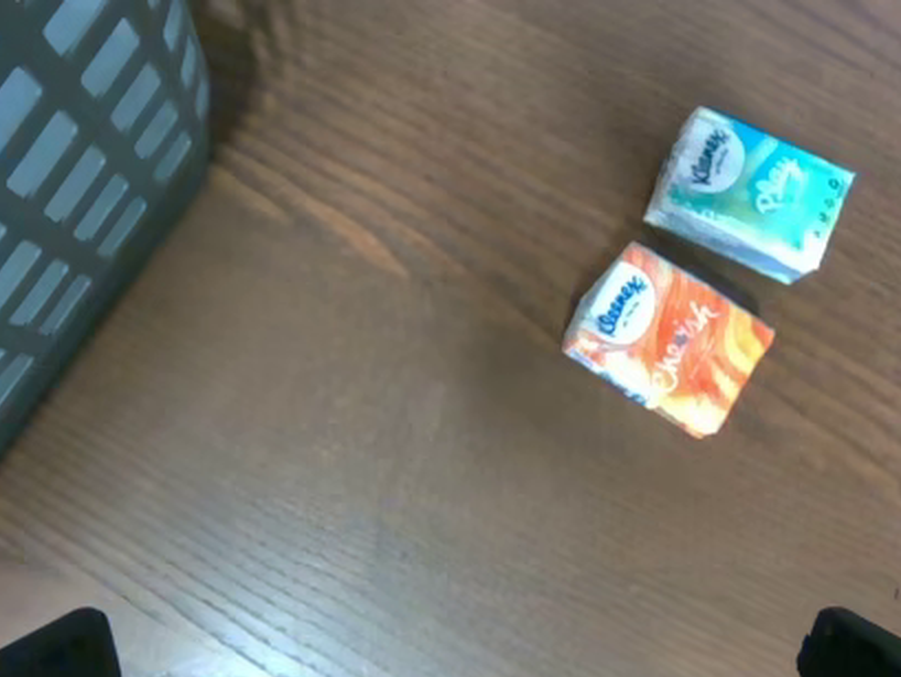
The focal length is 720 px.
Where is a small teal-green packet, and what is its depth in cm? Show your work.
Position in the image: (747, 197)
Opposite edges: (669, 161), (831, 231)
Span in pixels = sqrt((831 - 669)^2 + (231 - 161)^2) = 176 px
Real span: about 7.5 cm
Distance from the camera = focal length * real span / span in pixels = 720 * 7.5 / 176 = 30.7 cm
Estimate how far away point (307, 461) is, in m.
0.314
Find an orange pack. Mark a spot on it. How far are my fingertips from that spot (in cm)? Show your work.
Where the fingertips would meet: pixel (445, 652), depth: about 9.5 cm
Orange pack: pixel (659, 334), depth: about 29.8 cm
Ahead = object depth - fingertip depth = 29.8 - 9.5 = 20.3 cm
Right of the fingertips: about 8.7 cm
Down from the fingertips: about -6.1 cm
Distance = sqrt(ahead^2 + right^2 + down^2) = sqrt(20.3^2 + 8.7^2 + (-6.1)^2) = 22.9 cm
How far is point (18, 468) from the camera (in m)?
0.310
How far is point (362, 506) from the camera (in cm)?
31.2
